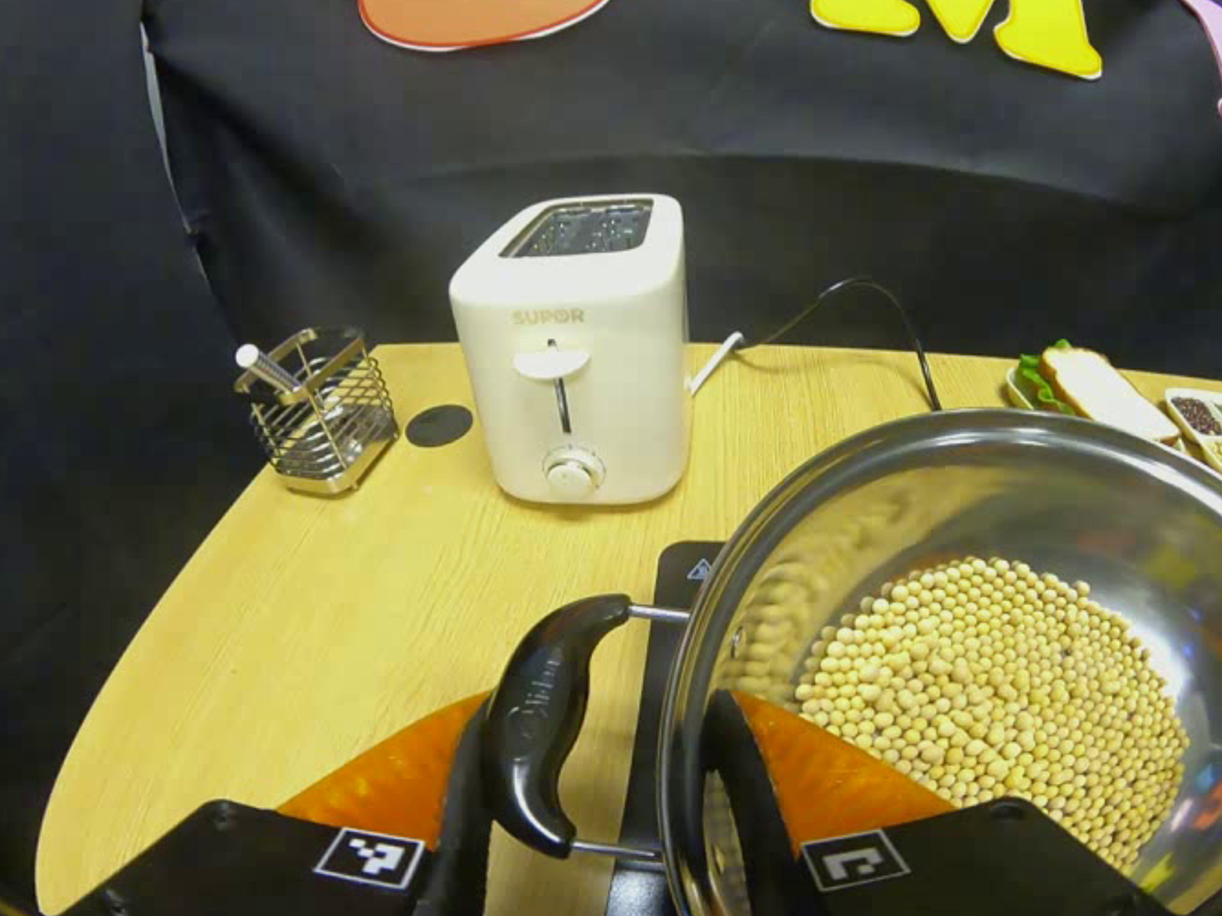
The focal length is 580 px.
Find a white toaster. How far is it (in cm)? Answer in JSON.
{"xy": [568, 292], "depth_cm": 26.2}
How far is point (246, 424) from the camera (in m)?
0.61
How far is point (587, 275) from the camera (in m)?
0.27
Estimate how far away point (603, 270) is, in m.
0.27
